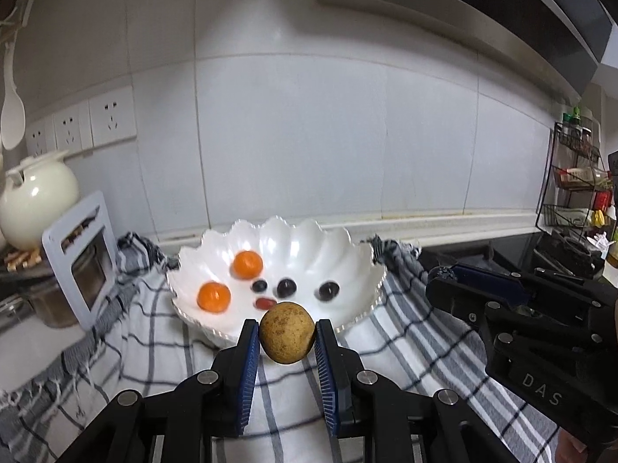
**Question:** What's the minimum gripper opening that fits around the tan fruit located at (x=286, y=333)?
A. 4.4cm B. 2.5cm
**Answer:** B

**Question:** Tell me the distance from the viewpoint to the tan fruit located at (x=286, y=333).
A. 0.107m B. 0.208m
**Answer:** A

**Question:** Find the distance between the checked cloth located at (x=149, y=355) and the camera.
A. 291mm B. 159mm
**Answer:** A

